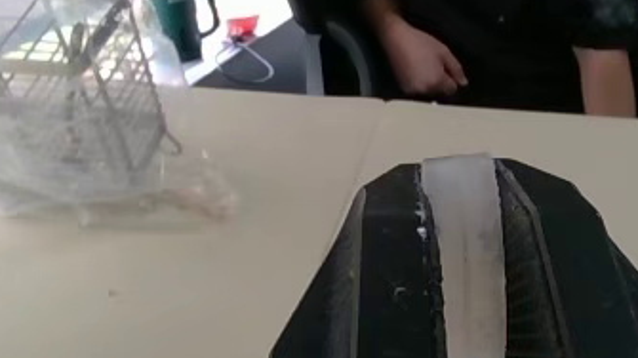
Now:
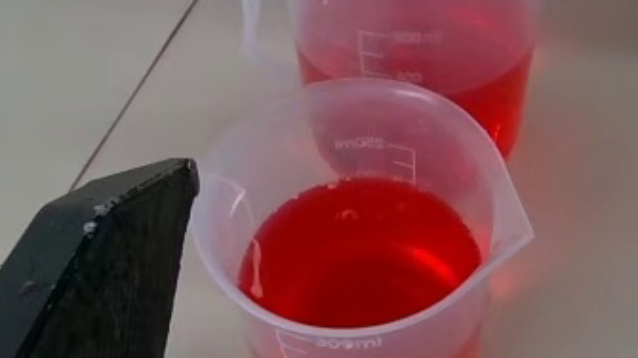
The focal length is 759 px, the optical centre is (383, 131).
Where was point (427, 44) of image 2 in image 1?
out of view
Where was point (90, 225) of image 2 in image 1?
on the gripper
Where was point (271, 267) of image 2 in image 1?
out of view
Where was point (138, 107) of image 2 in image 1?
out of view
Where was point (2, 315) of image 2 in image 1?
on the gripper
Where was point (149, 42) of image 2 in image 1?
out of view
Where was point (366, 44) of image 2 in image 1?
out of view
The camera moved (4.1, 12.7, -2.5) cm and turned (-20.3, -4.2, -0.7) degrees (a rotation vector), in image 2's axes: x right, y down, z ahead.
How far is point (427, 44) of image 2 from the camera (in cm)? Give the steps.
Same point in image 1: out of view, so can't triangulate
Depth: about 24.1 cm
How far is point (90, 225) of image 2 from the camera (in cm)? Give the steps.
Same point in image 1: it moves with the camera, so can't triangulate
Depth: about 7.1 cm
